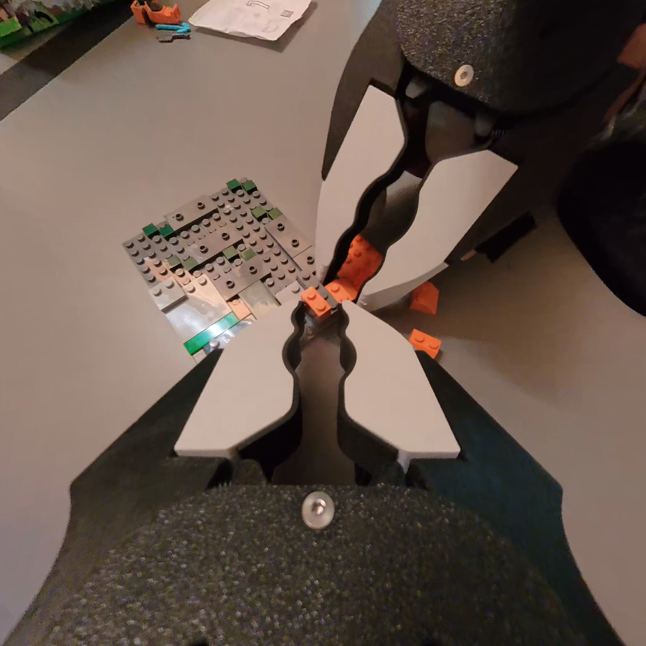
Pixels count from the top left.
Work out how far the point at <556, 471> is from the camera's viewpoint. [millimetres] Tell me briefly.
=> Depth: 135 millimetres.
what is distance of the point at <444, 40> to the camera
[millimetres] Answer in a sentence.
=> The depth is 94 millimetres.
Which is farther from the spot the photo was taken from, the point at <131, 173> or the point at <367, 105>? Answer in a sentence.
=> The point at <131, 173> is further away.
Estimate how far from the lens the point at <304, 620> is. [millimetres] Tell me briefly.
=> Somewhere near 38 millimetres.
i need the depth for the point at <172, 227>
[millimetres] Answer in a sentence.
=> I'd estimate 179 millimetres.
